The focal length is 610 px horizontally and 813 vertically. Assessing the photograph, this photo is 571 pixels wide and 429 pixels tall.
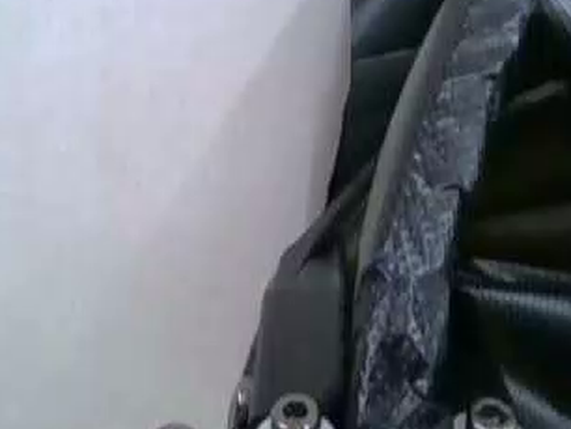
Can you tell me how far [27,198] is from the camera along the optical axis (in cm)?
38.3

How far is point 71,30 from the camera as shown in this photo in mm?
350

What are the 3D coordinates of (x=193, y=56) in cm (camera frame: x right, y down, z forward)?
(-5.3, -6.8, 36.2)

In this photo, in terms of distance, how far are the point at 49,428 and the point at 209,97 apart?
23.2 cm

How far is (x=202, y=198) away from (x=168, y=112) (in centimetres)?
4.8

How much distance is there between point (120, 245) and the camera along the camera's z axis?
40.2 centimetres

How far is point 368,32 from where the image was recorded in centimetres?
27.5

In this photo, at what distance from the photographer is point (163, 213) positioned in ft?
1.30

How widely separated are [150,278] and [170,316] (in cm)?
2.7

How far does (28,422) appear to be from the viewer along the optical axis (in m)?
0.45

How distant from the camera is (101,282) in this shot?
41.1 centimetres

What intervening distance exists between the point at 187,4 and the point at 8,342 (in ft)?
0.72

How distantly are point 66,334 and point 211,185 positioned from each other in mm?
135

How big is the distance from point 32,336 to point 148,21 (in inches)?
7.42

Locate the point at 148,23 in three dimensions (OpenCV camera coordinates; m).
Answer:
(-0.077, -0.081, 0.353)

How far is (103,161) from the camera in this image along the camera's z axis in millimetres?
379

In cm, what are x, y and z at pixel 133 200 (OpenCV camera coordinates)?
(-9.7, -0.6, 39.1)

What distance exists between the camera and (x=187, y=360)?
442 mm
